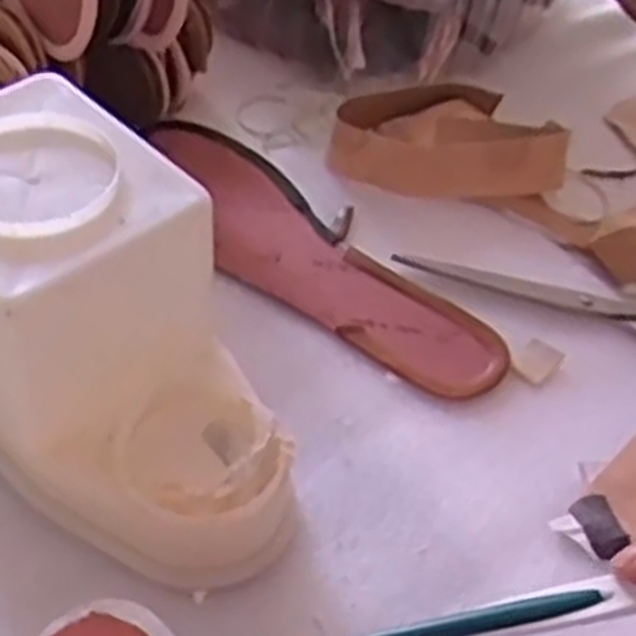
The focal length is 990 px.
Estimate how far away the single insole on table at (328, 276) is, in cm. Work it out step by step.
Edge pixels: (149, 136), (493, 388)
Physical span ≈ 22.2 cm
Apparent span = √((493 - 149)² + (388 - 136)²) = 426 px
Distance from the camera = focal length × physical span / apparent span = 990 × 22.2 / 426 = 51.6 cm
